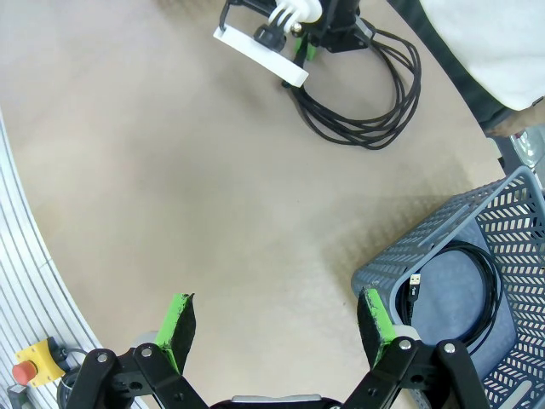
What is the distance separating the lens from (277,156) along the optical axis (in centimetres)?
34.8

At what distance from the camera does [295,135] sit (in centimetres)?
35.2

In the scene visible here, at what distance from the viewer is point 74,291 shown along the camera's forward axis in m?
0.31

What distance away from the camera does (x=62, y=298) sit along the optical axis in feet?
1.43

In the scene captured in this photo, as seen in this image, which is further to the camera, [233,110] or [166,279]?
[233,110]

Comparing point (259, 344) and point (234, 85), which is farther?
point (234, 85)

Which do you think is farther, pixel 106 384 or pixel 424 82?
pixel 424 82

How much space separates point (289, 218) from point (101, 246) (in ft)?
0.73

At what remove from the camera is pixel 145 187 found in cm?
33.1

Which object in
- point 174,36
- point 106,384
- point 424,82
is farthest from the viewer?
point 424,82

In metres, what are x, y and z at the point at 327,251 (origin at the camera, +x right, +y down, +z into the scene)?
(0.061, 0.046, 0.344)

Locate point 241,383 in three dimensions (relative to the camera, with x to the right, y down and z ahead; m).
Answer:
(-0.037, 0.201, 0.322)

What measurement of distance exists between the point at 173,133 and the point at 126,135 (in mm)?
60

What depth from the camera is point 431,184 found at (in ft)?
1.19

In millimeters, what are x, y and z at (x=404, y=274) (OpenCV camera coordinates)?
(101, 49, 218)

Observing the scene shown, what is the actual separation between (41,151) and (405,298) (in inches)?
19.56

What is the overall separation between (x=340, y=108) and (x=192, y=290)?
27.7 cm

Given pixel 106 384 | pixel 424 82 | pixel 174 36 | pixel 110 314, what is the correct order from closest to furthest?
pixel 106 384, pixel 110 314, pixel 174 36, pixel 424 82

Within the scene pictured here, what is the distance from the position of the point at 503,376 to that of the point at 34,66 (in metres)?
0.84

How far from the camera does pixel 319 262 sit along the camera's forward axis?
1.122 ft

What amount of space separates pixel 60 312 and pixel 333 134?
52.6 cm

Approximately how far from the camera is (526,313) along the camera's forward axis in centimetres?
31.9

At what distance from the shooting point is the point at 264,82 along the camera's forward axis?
35.4 cm
